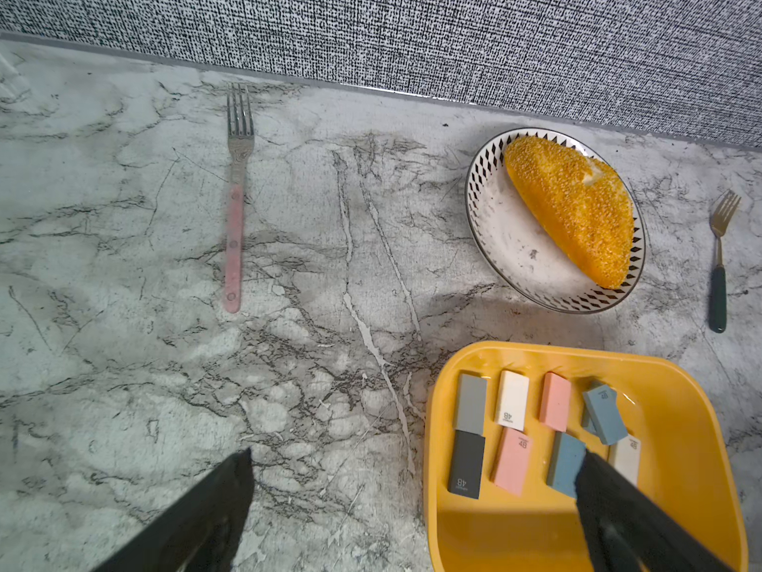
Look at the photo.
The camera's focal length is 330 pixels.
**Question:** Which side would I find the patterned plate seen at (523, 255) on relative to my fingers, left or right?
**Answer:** right

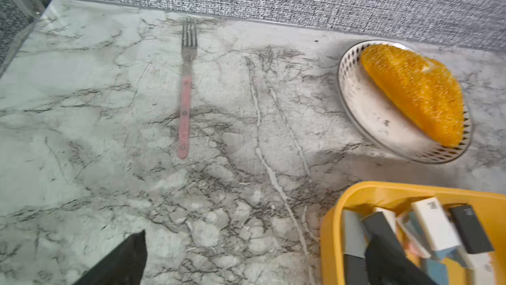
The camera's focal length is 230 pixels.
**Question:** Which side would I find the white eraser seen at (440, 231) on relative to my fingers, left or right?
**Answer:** right

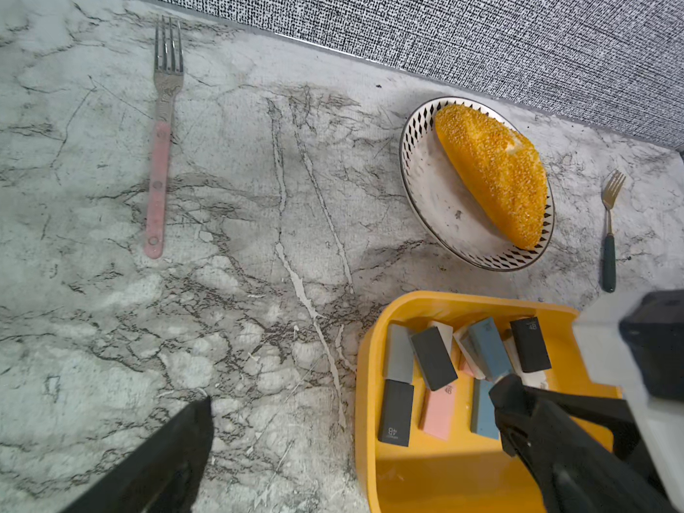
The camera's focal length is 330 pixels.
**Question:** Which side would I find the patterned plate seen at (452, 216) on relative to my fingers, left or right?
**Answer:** right

